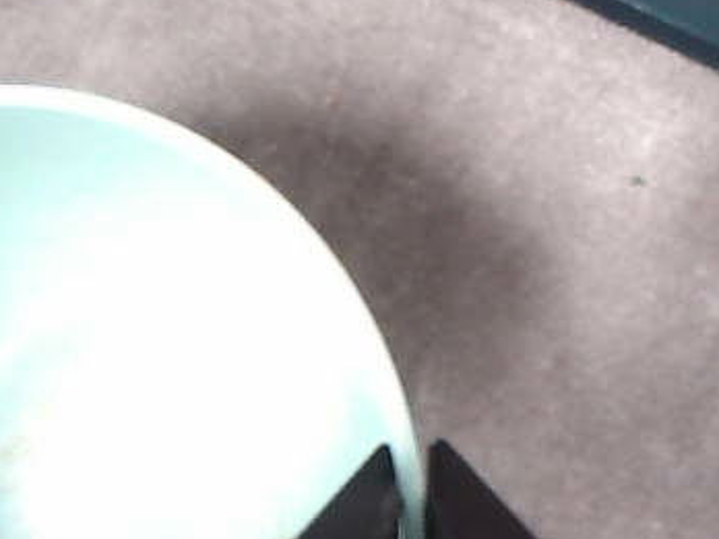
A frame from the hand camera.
Question: Tell me: point (377, 484) or the bowl located at (1, 440), which is nearer the camera?
Answer: point (377, 484)

Question: Estimate the real-world distance between the bowl located at (1, 440) and point (527, 29). In inches, please. Just the number.
Answer: 4.8

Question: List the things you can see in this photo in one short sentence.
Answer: A pale round bowl or dish, dark gripper fingertips, and the edge of a dark object are visible on a mottled surface.

Question: Straight-line distance, point (238, 360) to point (678, 232)? In inches, please. Just the number.
Answer: 3.2

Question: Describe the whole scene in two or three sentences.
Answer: A pale mint, round bowl or dish fills much of the left side, its inside washed out by bright light. Dark gripper fingertips sit on either side of its rim at the bottom, and the rim casts a soft shadow on a mottled greyish-brown surface. The edge of a dark object shows in the top right corner.

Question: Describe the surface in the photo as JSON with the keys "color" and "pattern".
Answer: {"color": "greyish brown", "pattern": "mottled"}

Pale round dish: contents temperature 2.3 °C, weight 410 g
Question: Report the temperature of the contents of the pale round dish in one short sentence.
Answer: The contents of the pale round dish are at 2.3 °C.

